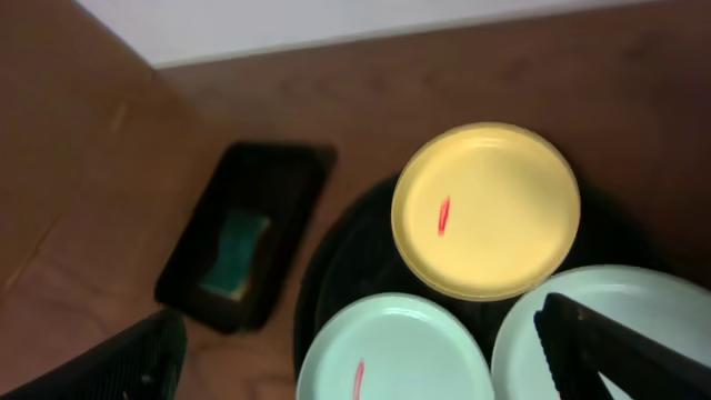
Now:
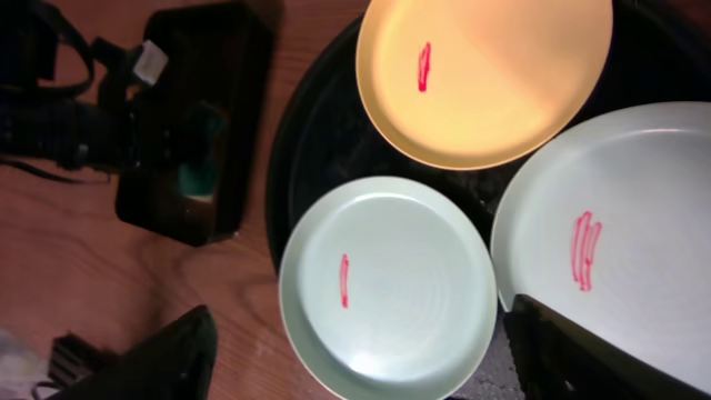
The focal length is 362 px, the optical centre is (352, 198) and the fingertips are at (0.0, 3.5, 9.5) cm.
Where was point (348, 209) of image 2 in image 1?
[369, 320]
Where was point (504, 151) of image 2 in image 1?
[504, 287]
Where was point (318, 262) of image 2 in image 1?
[336, 366]
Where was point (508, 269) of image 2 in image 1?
[506, 392]
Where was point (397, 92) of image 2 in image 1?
[421, 232]
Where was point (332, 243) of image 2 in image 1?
[351, 349]
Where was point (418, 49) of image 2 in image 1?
[440, 202]
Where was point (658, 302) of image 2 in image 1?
out of view
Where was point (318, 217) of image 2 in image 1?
[343, 323]
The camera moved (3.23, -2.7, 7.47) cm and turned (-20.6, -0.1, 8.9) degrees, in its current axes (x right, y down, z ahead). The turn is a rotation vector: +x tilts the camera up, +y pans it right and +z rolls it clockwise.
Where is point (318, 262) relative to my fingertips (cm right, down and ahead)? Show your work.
In image 1: (336, 366)
Lens distortion: small
Corrected for the turn = (336, 366) rotated by (20.6, 0.1, -8.9) degrees = (352, 226)
Parallax in y = 226 - 262 = -36 px
Pixels from centre = 226 - 198 = 28 px
Depth = (focal length * move down - pixels from centre * move ahead) / parallax = (362 * (-2.7) - 28 * 7.47) / (-36) = (-977.4 - 209.16) / (-36) = -1186.56 / (-36) = 33.0 cm
Right of the camera = (x - centre x) * depth / focal length = (318 - 352) * 33.0 / 362 = -3.1 cm
Down from the camera = (y - centre y) * depth / focal length = (262 - 198) * 33.0 / 362 = 5.8 cm
From the fingertips = (right, down, depth) - fingertips = (-3.1, 5.8, 33.0) - (0.0, 3.5, 9.5) = (-3.1, 2.3, 23.5) cm
Is that point where the fingertips would close? no
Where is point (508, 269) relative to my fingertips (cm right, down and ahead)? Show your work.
In image 1: (506, 392)
Lens distortion: small
Corrected for the turn = (506, 392) rotated by (20.6, 0.1, -8.9) degrees = (507, 224)
Parallax in y = 224 - 269 = -45 px
Pixels from centre = 224 - 198 = 26 px
Depth = (focal length * move down - pixels from centre * move ahead) / parallax = (362 * (-2.7) - 26 * 7.47) / (-45) = (-977.4 - 194.22) / (-45) = -1171.62 / (-45) = 26.0 cm
Right of the camera = (x - centre x) * depth / focal length = (508 - 352) * 26.0 / 362 = 11.2 cm
Down from the camera = (y - centre y) * depth / focal length = (269 - 198) * 26.0 / 362 = 5.1 cm
From the fingertips = (right, down, depth) - fingertips = (11.2, 5.1, 26.0) - (0.0, 3.5, 9.5) = (11.2, 1.6, 16.5) cm
Is that point where the fingertips would close? no
